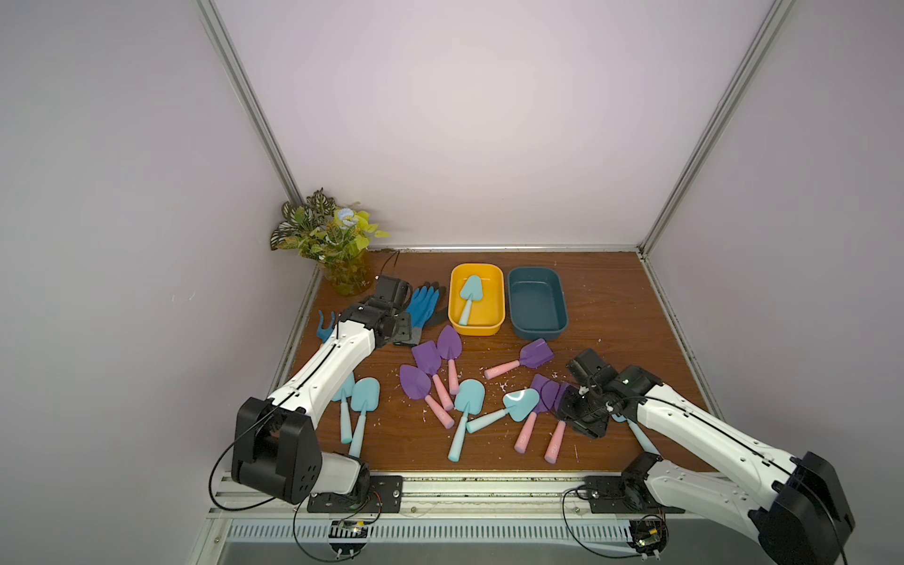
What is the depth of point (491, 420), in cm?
84.0
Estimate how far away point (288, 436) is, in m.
0.410
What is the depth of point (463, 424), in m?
0.828
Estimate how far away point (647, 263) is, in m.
1.245
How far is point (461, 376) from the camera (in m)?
0.928
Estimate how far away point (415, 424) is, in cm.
85.6
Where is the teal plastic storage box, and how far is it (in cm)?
(536, 295), 108.9 cm
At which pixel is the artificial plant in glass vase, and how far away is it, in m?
(335, 235), 0.996 m
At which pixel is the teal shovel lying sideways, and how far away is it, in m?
(518, 404), 0.868 m
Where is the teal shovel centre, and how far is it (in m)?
(469, 396), 0.884 m
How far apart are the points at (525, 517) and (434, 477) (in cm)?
21.2
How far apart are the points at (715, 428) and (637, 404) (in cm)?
10.0
